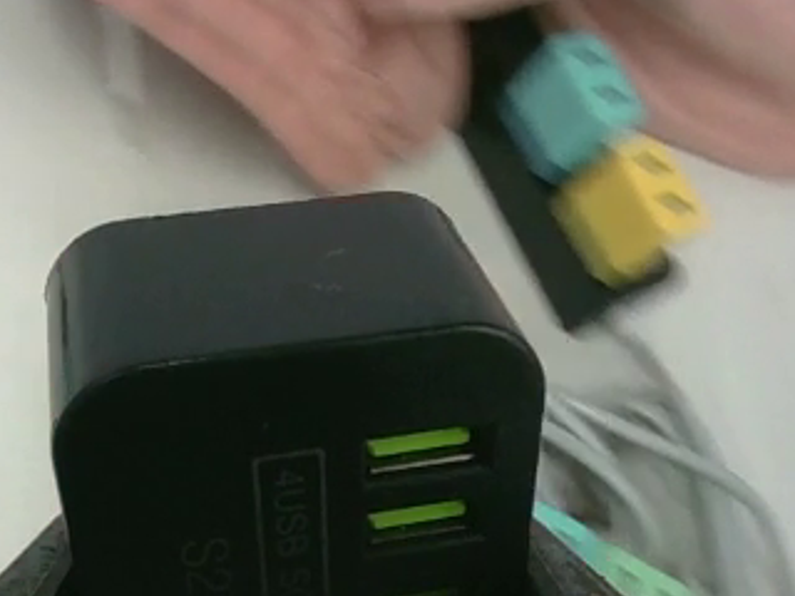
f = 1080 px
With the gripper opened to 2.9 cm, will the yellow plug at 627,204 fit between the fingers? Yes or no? no
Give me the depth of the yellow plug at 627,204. 41.3 cm
